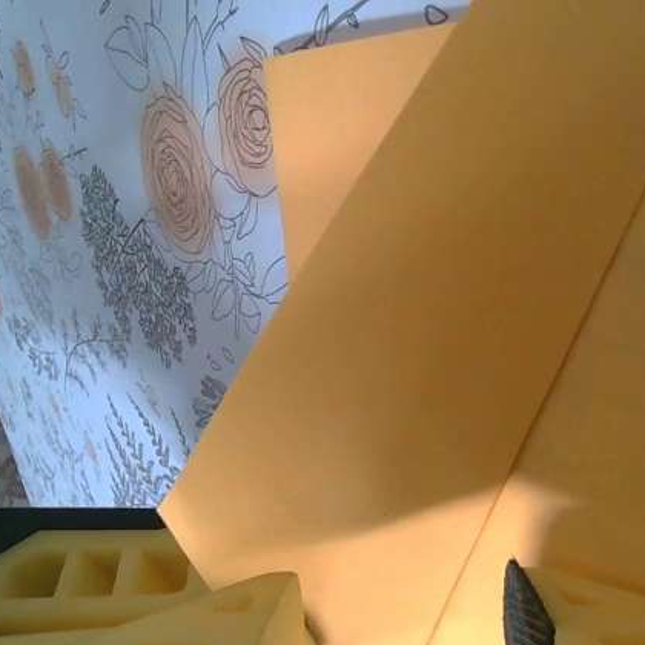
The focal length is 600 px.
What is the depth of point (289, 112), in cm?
11.0
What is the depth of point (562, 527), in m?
0.091
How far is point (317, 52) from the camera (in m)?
0.100
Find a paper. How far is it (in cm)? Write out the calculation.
Position in the image: (350, 464)
Opposite edges: (306, 263), (550, 380)
Apparent size = sqrt((550 - 306)**2 + (380 - 263)**2) = 271 px
True size ~ 3.8 cm
Depth = focal length * true size / apparent size = 600 * 3.8 / 271 = 8.4 cm
